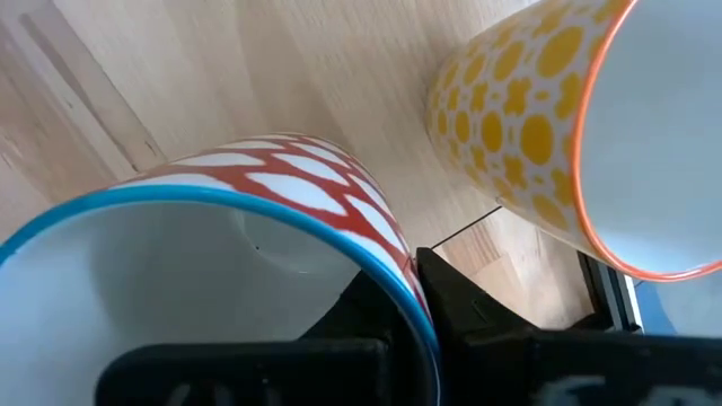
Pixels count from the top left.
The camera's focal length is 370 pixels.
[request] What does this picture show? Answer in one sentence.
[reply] It shows a black gripper at a blue-rimmed, red and white cup, with a yellow-patterned cup nearby above a light wood surface.
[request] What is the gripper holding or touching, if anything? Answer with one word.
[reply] Cup
[request] Check whether the distance from the camera to the yellow-spotted mug at pixel <509, 124> is below 30 cm. Reply YES or NO.
[reply] YES
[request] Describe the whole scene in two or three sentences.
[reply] Two patterned cups with white insides are seen close up over a light wooden surface. One has a blue rim and a red pattern with white petal shapes, and the other has an orange rim and yellow spots and flowers. Black gripper parts reach in along the bottom of the view.
[request] The spot at <90, 129> and the yellow-spotted mug at pixel <509, 124>: distance? Roughly is fine. Tell me briefly.
[reply] Around 20 cm, point to point.
[request] how far is the spot at <384, 64> from the spot at <274, 107> in real life
Roughly is fine. Answer in a sentence.
[reply] That's roughly 5 cm.
